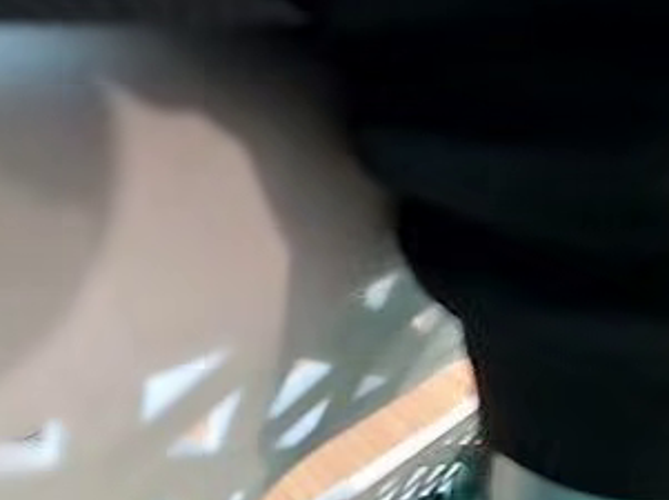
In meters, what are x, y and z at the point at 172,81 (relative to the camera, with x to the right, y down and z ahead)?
(-0.013, -0.013, 0.055)

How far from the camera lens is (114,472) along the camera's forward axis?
0.070 metres

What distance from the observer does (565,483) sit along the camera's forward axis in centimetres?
8.4

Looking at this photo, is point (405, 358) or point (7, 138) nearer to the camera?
point (7, 138)

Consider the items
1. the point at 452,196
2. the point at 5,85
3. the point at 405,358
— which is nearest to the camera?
the point at 5,85

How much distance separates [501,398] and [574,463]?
11 millimetres

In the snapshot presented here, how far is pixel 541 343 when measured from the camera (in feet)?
0.242

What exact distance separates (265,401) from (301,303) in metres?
0.014

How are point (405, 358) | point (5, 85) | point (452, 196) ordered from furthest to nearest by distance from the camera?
point (405, 358) > point (452, 196) > point (5, 85)

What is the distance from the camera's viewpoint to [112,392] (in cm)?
6.5

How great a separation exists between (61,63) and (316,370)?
0.051m

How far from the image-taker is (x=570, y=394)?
7.6cm

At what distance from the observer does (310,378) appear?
0.289 feet

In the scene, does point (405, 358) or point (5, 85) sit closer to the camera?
point (5, 85)

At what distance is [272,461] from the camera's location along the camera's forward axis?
0.307ft

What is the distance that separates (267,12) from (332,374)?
0.147 feet

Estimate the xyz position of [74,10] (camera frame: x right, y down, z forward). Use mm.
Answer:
(-26, -24, 72)

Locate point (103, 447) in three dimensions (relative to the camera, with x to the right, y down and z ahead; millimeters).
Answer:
(-24, 20, 67)

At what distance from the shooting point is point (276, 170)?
0.217 ft

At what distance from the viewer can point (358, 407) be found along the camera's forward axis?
10.5 centimetres

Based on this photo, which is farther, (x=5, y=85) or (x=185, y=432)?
(x=185, y=432)

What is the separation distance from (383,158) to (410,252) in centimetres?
1.5

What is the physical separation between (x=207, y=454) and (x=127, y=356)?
0.023 metres
